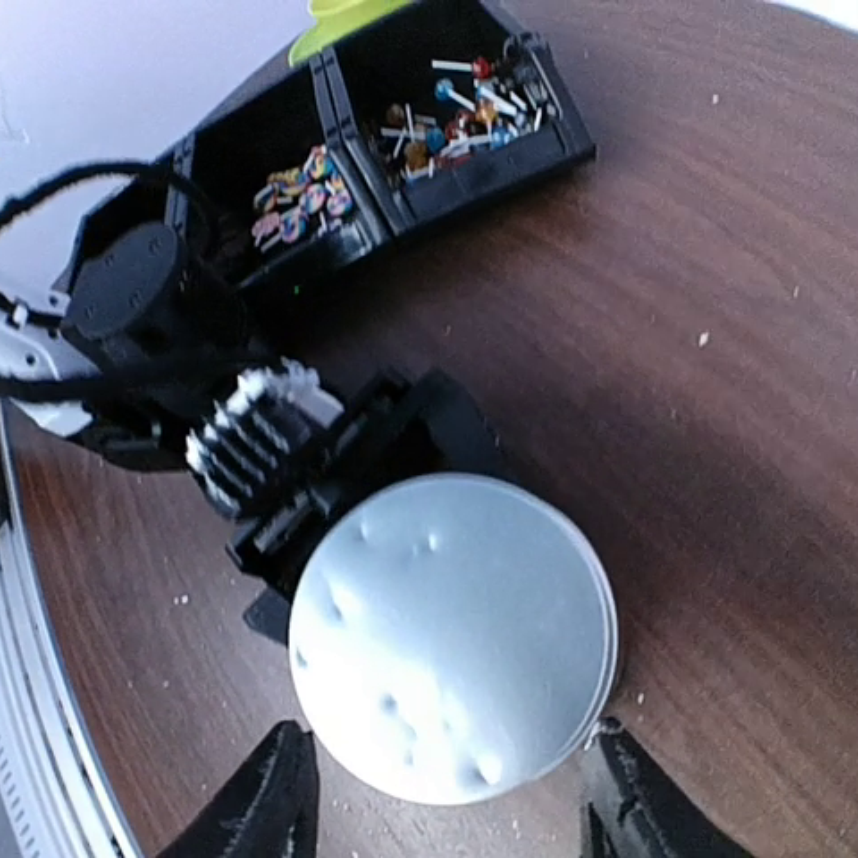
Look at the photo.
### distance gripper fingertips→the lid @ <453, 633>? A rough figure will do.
2 inches

